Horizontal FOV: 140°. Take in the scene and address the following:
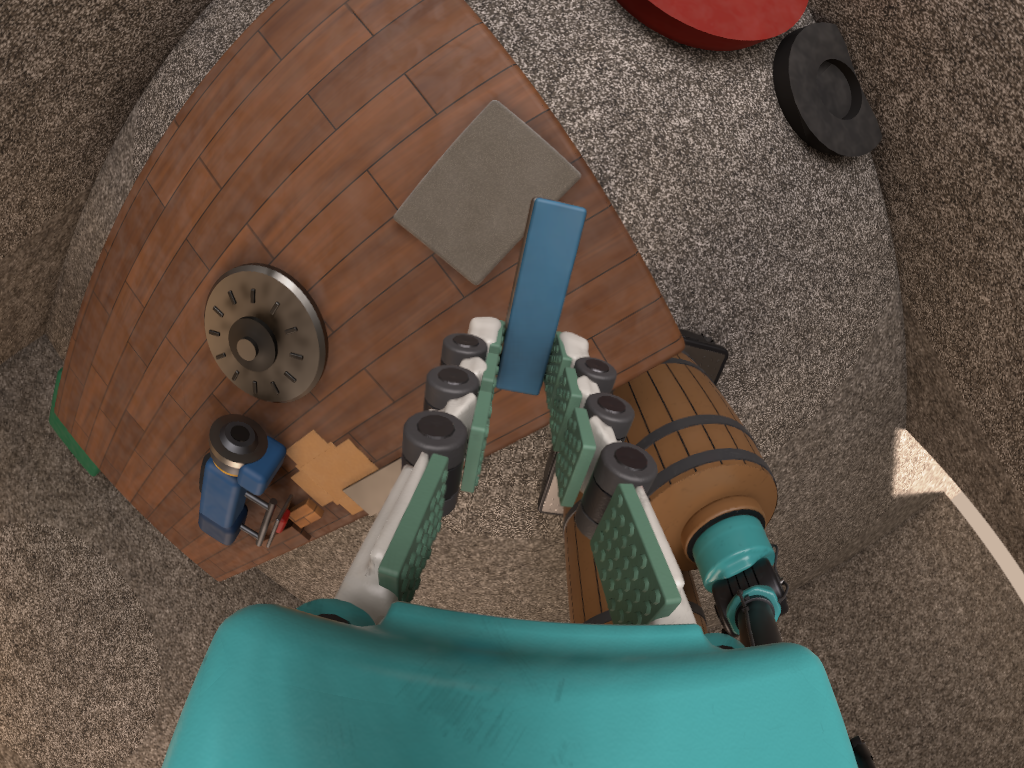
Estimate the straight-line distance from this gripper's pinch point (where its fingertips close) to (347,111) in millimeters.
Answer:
548

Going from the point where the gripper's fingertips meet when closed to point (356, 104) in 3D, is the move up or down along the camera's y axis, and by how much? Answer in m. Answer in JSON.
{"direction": "up", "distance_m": 0.386}

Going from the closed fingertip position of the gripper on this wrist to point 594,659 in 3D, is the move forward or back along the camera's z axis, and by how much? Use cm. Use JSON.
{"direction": "back", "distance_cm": 10.9}

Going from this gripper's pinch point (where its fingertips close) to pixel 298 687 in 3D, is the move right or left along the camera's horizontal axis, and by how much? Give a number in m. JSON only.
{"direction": "left", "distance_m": 0.025}

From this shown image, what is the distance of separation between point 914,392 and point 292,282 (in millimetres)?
2498

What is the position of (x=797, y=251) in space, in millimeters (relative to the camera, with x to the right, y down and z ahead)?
(1026, -476, 1208)

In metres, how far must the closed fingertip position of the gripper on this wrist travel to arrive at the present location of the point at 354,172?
0.524

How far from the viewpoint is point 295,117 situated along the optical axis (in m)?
0.468

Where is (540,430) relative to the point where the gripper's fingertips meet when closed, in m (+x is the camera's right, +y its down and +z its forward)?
(0.106, 0.184, 1.461)

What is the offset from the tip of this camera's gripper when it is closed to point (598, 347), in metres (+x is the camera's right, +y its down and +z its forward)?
(0.131, -0.053, 0.495)

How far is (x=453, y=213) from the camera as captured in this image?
535 mm

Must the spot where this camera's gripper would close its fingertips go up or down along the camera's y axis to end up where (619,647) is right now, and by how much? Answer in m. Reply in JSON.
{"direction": "down", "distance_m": 0.037}

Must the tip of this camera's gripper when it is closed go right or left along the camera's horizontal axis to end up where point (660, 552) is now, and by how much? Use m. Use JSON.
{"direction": "right", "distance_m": 0.024}

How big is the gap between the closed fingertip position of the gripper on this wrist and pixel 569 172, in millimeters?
455

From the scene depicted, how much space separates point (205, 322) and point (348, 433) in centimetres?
34.6

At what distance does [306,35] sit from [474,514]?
6.013 feet

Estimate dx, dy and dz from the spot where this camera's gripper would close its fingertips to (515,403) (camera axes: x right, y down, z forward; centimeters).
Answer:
(0.1, 3.6, 55.0)

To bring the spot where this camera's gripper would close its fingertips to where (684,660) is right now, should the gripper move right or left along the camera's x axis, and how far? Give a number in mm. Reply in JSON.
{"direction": "right", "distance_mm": 17}

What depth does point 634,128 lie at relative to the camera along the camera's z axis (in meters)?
1.060

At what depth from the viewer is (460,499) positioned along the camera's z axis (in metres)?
1.813
